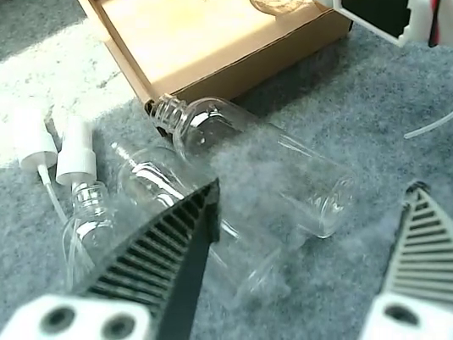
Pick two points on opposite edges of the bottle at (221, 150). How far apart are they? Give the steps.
Physical size ≈ 12.2 cm
Edge pixels: (152, 109), (340, 222)
Apparent size = √((340 - 152)² + (222 - 109)²) = 219 px
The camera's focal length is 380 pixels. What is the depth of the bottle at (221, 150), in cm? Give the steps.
Distance = focal length × physical size / apparent size = 380 × 12.2 / 219 = 21.2 cm
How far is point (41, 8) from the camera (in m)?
0.311
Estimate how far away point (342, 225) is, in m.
0.213
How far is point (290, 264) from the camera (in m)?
0.207
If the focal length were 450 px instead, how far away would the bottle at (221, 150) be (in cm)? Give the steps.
Distance = focal length × physical size / apparent size = 450 × 12.2 / 219 = 25.1 cm
